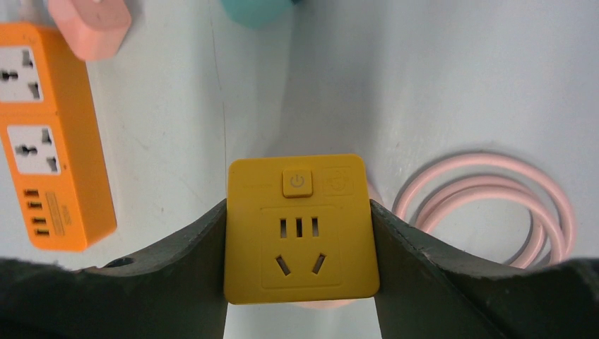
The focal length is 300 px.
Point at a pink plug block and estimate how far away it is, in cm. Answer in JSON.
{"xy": [92, 21], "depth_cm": 16.7}
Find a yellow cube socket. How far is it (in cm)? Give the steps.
Location: (300, 252)
Edge pixels: (295, 156), (302, 301)
Size in pixels = sqrt((302 - 295)**2 + (301 - 156)**2) = 145 px
Physical size ~ 5.5 cm
Distance from the camera = focal length * physical size / size in pixels = 300 * 5.5 / 145 = 11.4 cm
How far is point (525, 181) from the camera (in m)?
0.194
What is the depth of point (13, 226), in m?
0.269
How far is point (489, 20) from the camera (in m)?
0.176
